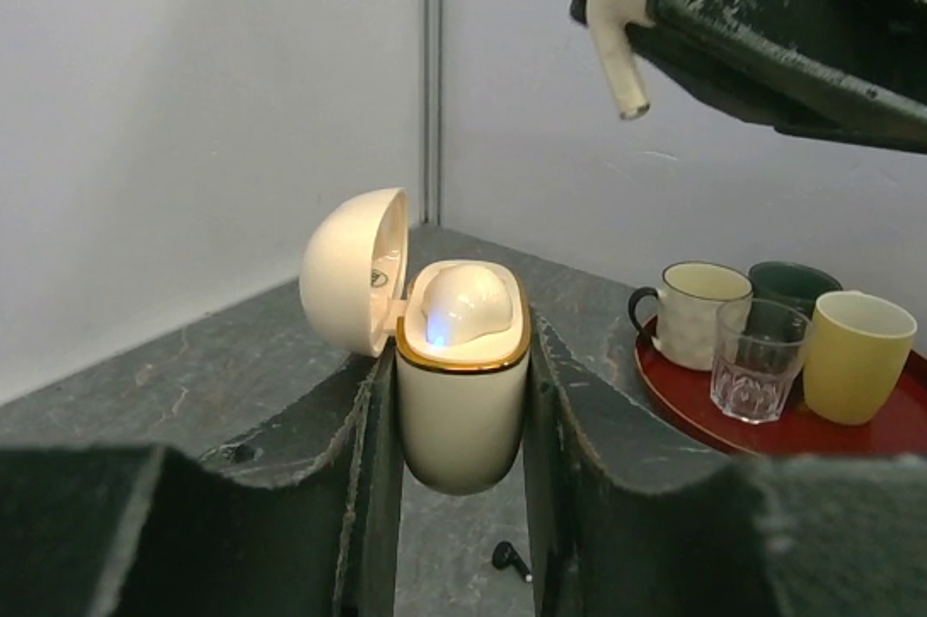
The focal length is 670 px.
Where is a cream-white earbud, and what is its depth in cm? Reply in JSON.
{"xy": [467, 300], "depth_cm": 11.1}
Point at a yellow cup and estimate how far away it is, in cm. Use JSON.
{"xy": [864, 334], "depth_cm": 55.5}
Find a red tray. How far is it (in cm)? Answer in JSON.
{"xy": [926, 420], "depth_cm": 61.5}
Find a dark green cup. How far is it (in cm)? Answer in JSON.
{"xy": [789, 283], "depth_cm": 67.8}
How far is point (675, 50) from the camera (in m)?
0.136
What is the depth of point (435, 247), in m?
0.959
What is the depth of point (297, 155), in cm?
85.2
